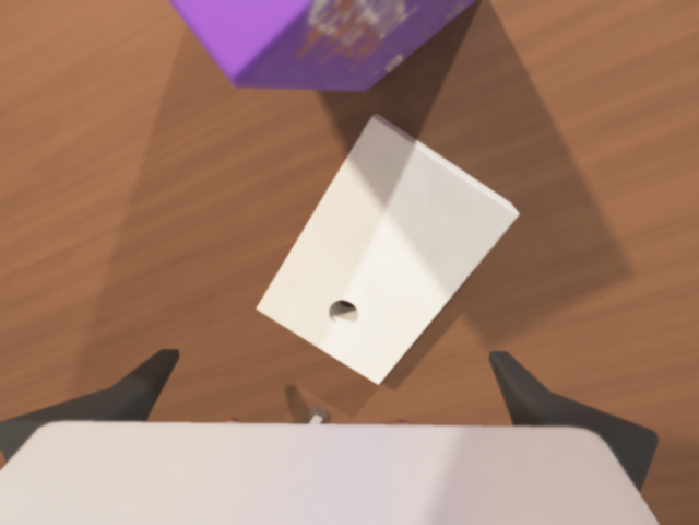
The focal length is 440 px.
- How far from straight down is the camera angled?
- Around 23°.
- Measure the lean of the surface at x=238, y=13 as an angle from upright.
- Around 90°.
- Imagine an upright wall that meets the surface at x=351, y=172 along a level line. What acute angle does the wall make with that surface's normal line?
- Around 0°.
